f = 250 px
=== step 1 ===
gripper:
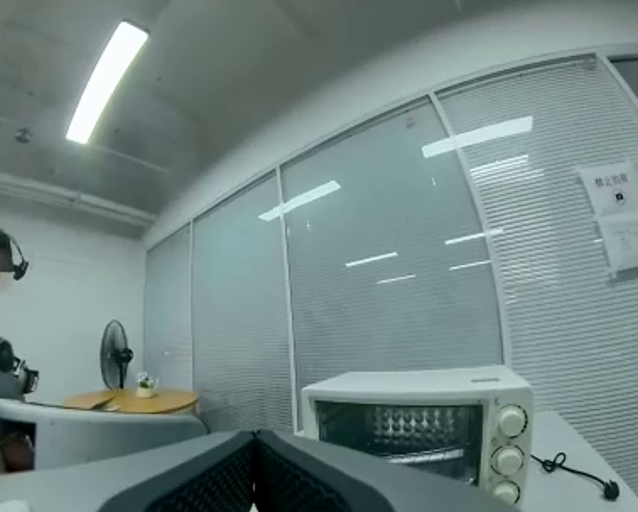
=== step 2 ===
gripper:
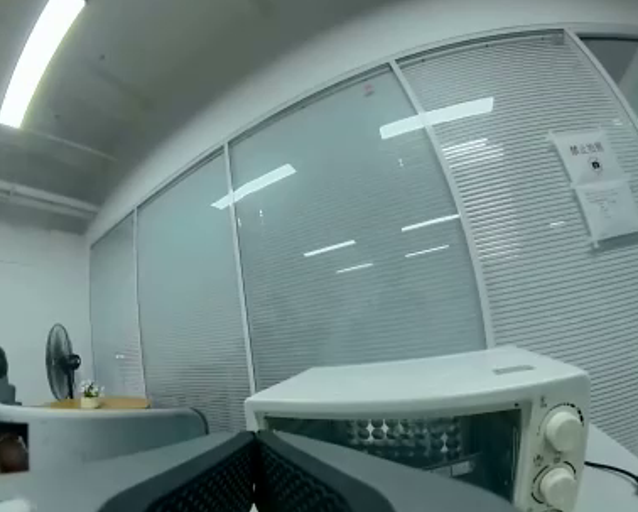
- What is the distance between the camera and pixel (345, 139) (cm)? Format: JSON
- {"value_cm": 126}
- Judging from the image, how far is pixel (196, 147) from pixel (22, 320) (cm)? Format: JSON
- {"value_cm": 233}
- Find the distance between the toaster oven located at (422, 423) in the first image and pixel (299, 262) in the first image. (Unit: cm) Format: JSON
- {"value_cm": 113}
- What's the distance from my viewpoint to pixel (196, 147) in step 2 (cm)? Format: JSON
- {"value_cm": 168}
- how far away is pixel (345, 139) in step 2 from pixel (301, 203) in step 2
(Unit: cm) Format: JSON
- {"value_cm": 38}
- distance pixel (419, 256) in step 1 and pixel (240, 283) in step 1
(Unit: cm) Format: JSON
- {"value_cm": 119}
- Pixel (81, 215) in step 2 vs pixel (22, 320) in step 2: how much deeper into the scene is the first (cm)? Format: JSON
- {"value_cm": 81}
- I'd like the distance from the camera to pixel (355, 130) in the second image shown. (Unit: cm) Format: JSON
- {"value_cm": 125}
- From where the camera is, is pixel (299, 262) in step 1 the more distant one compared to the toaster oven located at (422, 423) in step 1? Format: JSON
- {"value": true}
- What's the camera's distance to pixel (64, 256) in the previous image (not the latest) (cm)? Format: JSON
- {"value_cm": 195}
